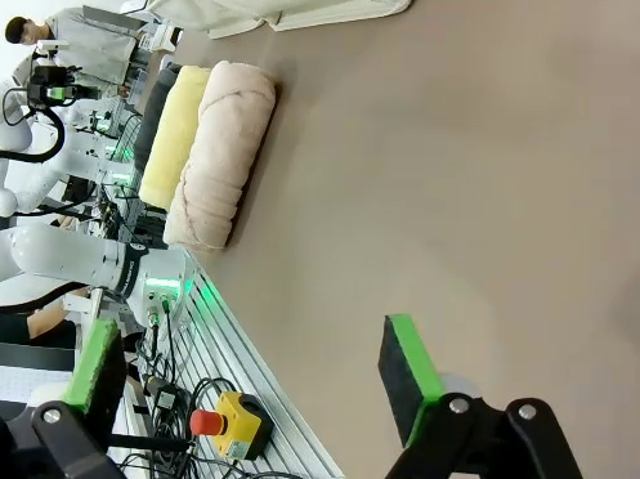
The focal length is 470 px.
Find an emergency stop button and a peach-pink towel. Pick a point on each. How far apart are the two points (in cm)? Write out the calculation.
Emergency stop button: at (219, 421), depth: about 60.1 cm
Peach-pink towel: at (223, 153), depth: about 48.6 cm
Offset across the image: about 35.5 cm
Depth offset = 60.1 - 48.6 = 11.5 cm
Straight-line distance = sqrt(offset across the image^2 + depth offset^2) = sqrt(35.5^2 + 11.5^2) = 37.3 cm
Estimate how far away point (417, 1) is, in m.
0.326
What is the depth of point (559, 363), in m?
0.175
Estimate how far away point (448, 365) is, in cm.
23.1
